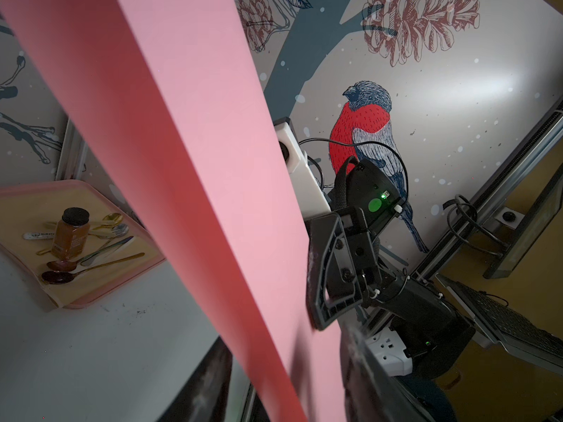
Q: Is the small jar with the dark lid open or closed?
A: The jar is closed, with its dark lid on.
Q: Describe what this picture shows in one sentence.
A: A large pink sheet or panel crosses the view in front of a black robotic arm, with a tray of spoons and a jar on a pale surface at left, a bird-and-branch mural behind, and a monitor and keyboard at right.
Q: Judge whether pixel (322, 86) lies more than 100cm away from the camera.
A: No.
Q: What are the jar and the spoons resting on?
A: A tray with a pink rim
Q: Which one is more distant from the lens: the monitor at pixel (531, 219) or the keyboard at pixel (519, 328)?
A: The keyboard is further away.
